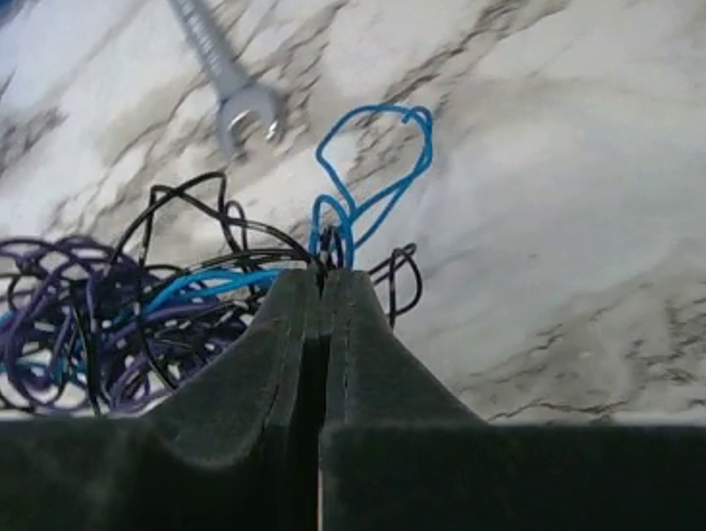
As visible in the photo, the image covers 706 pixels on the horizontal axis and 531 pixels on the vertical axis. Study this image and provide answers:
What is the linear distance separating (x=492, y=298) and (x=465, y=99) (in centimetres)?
6.6

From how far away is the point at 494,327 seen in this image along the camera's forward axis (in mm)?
222

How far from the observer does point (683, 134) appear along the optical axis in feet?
0.671

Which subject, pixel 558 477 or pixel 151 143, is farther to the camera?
pixel 151 143

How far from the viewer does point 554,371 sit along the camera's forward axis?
21.1cm

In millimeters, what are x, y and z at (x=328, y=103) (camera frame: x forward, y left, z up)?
(269, 9, 59)

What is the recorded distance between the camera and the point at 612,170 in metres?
0.213

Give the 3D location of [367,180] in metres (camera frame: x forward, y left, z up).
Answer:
(0.254, -0.005, 0.029)

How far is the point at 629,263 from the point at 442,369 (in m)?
0.062

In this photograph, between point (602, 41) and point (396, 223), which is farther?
point (396, 223)

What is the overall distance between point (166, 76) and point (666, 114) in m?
0.204

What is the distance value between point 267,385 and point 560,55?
17.5cm

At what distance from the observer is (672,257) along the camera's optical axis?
0.658 ft

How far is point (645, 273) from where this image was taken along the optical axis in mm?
203

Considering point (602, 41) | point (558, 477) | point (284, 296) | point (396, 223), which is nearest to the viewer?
point (558, 477)

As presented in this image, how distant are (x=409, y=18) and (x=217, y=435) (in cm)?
21.4

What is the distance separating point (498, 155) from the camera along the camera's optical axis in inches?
9.12

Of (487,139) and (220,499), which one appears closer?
(220,499)

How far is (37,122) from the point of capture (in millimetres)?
357

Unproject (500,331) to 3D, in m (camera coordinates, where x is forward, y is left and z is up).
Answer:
(0.221, -0.043, -0.019)

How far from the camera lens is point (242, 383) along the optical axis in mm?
91

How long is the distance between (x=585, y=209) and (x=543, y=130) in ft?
0.094

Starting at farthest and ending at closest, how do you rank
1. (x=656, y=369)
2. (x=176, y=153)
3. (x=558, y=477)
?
(x=176, y=153) → (x=656, y=369) → (x=558, y=477)
